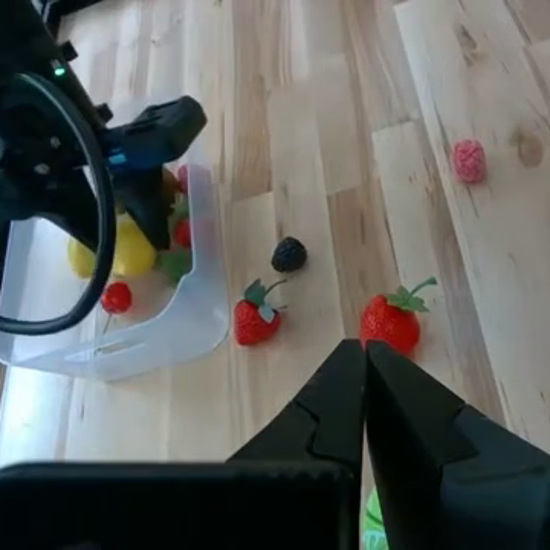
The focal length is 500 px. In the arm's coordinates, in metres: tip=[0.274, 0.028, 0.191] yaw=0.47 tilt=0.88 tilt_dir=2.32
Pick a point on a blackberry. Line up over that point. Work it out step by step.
Blackberry: pixel (289, 254)
Going straight down, the gripper lands at: (456, 471)
Offset right in the picture ≈ -0.097 m
Offset up in the picture ≈ 0.146 m
Picture right, in the arm's axes = (cos(yaw), sin(yaw)) = (cos(0.47), sin(0.47)) = (0.892, 0.453)
Picture up, in the arm's axes = (-sin(yaw), cos(yaw)) = (-0.453, 0.892)
Move = offset right · picture right + offset up · picture up = -0.097 · (0.892, 0.453) + 0.146 · (-0.453, 0.892) = (-0.153, 0.086) m
Target = tip + move = (0.274, 0.028) + (-0.153, 0.086) = (0.121, 0.114) m
Length of the move = √((-0.153)² + 0.086²) = 0.176 m
Lined up already (within 0.02 m)? 0.176 ≥ 0.02, so no
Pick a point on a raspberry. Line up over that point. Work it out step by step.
Raspberry: pixel (471, 158)
Going straight down, the gripper lands at: (456, 471)
Offset right in the picture ≈ 0.036 m
Offset up in the picture ≈ 0.204 m
Picture right, in the arm's axes = (cos(yaw), sin(yaw)) = (cos(0.47), sin(0.47)) = (0.892, 0.453)
Picture up, in the arm's axes = (-sin(yaw), cos(yaw)) = (-0.453, 0.892)
Move = offset right · picture right + offset up · picture up = 0.036 · (0.892, 0.453) + 0.204 · (-0.453, 0.892) = (-0.060, 0.198) m
Target = tip + move = (0.274, 0.028) + (-0.060, 0.198) = (0.214, 0.226) m
Length of the move = √((-0.060)² + 0.198²) = 0.207 m
Lined up already (within 0.02 m)? 0.207 ≥ 0.02, so no
